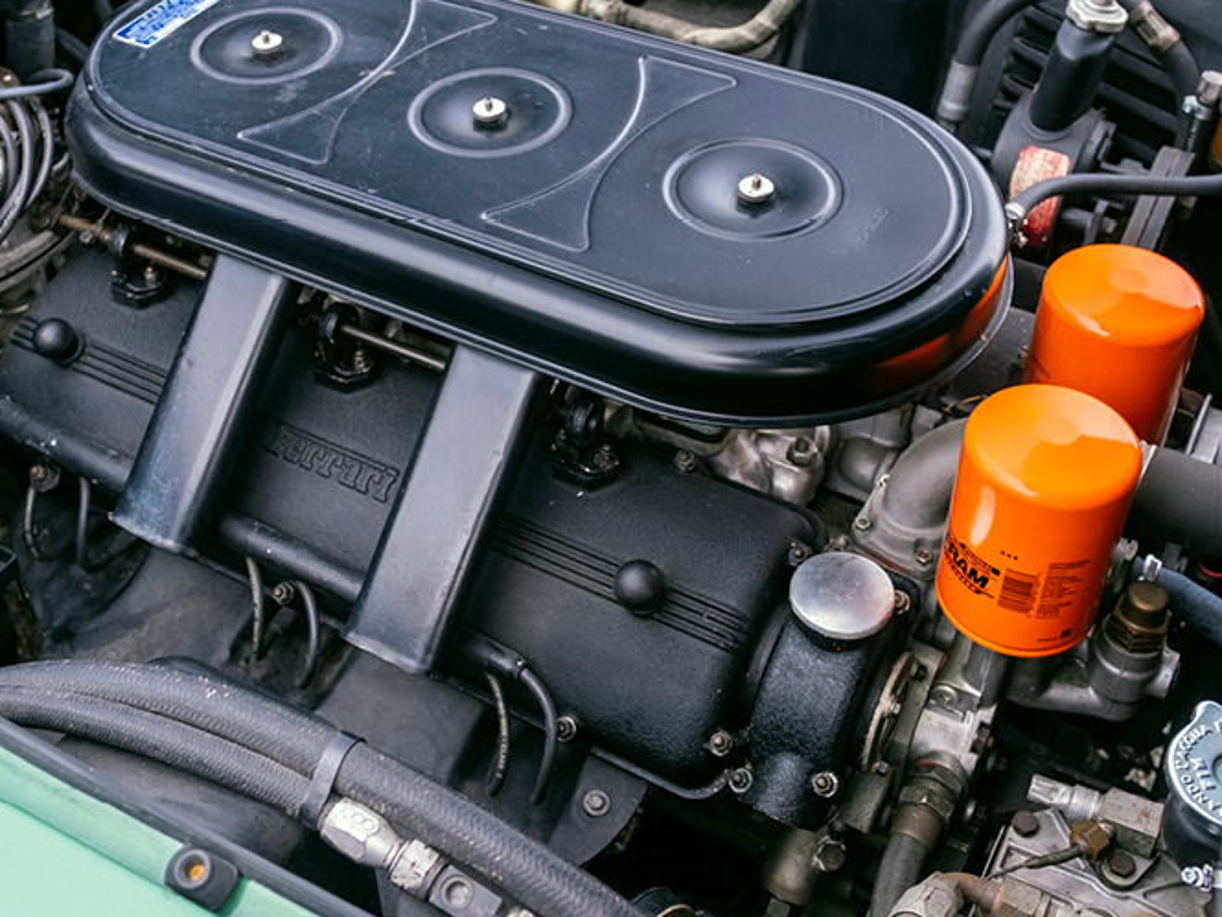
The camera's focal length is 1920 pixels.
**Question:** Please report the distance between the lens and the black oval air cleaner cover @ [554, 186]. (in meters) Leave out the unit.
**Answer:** 1.126

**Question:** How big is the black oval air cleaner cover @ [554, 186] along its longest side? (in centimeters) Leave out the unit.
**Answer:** 56.0

